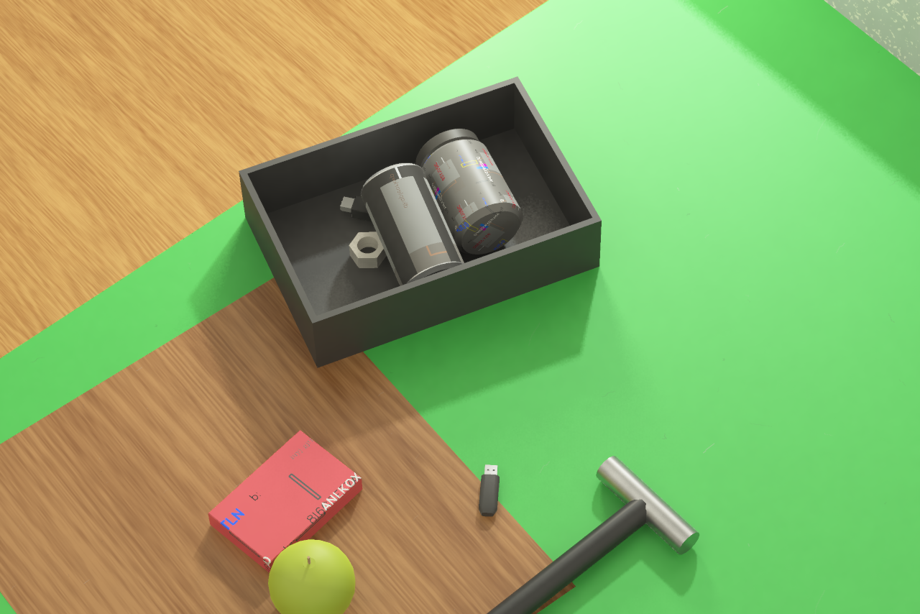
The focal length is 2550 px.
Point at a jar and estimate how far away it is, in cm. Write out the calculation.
Position in the image: (469, 191)
Edges: (441, 133), (498, 247)
Size in pixels = sqrt((498 - 441)^2 + (247 - 133)^2) = 127 px
Actual size ≈ 12.7 cm
Depth = focal length * actual size / size in pixels = 2550 * 12.7 / 127 = 255.0 cm
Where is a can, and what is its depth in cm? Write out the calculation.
Position in the image: (410, 223)
Edges: (378, 235), (439, 209)
Size in pixels = sqrt((439 - 378)^2 + (235 - 209)^2) = 66 px
Actual size ≈ 6.5 cm
Depth = focal length * actual size / size in pixels = 2550 * 6.5 / 66 = 251.1 cm
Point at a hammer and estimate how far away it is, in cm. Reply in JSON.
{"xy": [604, 538], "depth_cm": 231.9}
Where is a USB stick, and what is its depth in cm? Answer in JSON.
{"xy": [489, 491], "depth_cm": 236.6}
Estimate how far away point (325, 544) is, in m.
2.28
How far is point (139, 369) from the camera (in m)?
2.46
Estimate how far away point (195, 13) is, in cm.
375.8
